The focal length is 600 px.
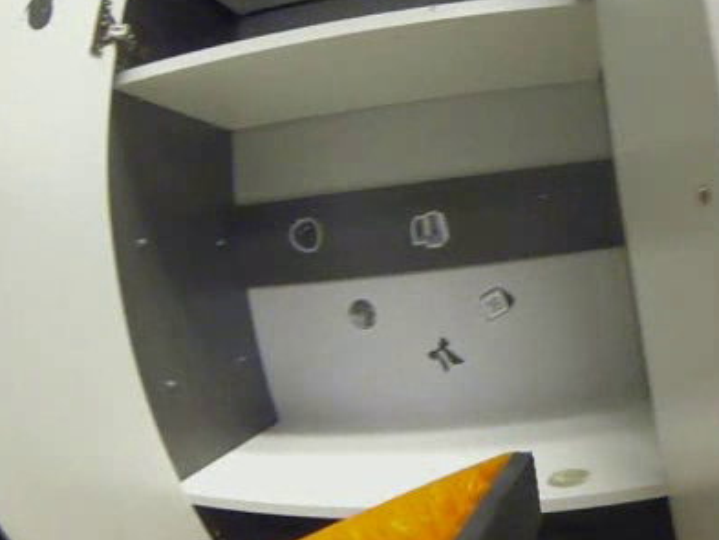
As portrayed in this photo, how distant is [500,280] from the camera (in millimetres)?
662

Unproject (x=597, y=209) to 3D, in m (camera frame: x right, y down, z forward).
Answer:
(0.269, -0.077, 0.620)

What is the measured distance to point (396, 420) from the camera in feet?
2.355

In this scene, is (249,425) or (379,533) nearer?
(379,533)

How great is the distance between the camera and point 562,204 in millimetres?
632

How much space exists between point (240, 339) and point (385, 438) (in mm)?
221

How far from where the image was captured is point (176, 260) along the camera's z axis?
2.089ft

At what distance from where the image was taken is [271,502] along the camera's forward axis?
51.5 centimetres

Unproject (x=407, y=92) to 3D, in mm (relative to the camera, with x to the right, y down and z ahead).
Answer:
(45, -226, 648)

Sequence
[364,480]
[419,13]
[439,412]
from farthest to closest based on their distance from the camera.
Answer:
[439,412] > [364,480] > [419,13]

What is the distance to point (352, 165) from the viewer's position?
2.344 ft

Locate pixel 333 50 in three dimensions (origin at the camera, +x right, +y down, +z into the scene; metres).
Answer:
(-0.037, -0.215, 0.502)

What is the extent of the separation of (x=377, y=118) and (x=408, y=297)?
244 mm

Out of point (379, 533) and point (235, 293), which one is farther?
point (235, 293)

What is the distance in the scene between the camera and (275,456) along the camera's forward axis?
2.129 feet

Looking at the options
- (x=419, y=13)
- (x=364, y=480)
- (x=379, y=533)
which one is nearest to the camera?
(x=379, y=533)

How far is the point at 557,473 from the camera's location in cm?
47.7

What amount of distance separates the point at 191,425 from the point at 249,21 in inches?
22.57

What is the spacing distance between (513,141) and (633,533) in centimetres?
58.0

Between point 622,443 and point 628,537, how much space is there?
245 mm

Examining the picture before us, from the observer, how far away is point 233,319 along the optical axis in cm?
72.7

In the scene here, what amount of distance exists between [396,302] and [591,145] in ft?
1.033

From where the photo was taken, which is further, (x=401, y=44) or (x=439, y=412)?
(x=439, y=412)
